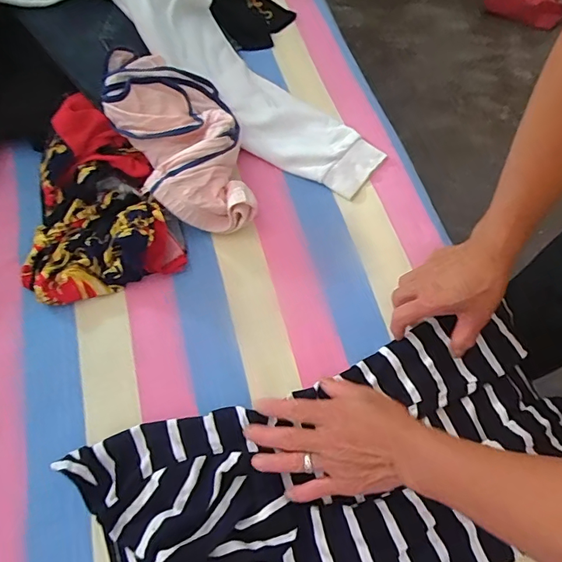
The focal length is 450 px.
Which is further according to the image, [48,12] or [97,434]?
[48,12]

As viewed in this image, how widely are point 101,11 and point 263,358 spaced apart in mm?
475

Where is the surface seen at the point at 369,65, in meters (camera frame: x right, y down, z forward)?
(0.275, -0.671, 1.408)

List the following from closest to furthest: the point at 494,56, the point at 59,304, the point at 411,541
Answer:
the point at 411,541 < the point at 59,304 < the point at 494,56

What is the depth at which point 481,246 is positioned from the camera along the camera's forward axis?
0.423m

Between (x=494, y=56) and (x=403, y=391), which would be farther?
(x=494, y=56)

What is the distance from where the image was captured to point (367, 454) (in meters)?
0.379

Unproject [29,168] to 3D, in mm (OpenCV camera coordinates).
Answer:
(-323, -144, 581)

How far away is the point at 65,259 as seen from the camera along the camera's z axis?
498 millimetres

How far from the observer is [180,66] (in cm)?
57.2

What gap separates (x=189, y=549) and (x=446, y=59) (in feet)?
4.980

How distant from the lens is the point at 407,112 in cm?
137.8

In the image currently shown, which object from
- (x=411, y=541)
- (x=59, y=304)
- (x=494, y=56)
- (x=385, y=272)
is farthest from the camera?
(x=494, y=56)

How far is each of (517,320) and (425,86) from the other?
1.114 metres

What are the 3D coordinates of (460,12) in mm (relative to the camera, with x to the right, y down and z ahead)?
(588, -881, 1487)

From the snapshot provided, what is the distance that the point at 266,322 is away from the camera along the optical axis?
1.794 feet

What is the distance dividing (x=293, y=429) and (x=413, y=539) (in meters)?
0.142

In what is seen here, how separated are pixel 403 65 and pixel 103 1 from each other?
1.099 meters

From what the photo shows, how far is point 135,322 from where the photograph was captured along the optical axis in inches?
19.73

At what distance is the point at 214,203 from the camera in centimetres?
51.9

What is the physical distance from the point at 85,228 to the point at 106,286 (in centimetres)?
7.0

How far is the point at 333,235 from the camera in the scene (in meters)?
0.561
